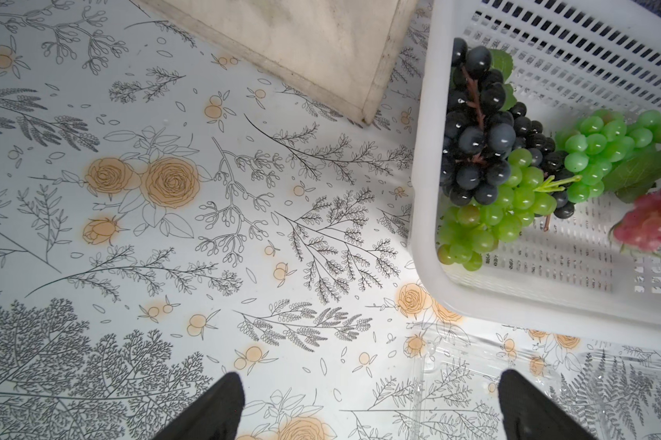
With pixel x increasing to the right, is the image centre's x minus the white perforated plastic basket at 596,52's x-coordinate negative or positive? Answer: negative
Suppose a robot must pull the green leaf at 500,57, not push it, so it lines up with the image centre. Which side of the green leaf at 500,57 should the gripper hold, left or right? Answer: left
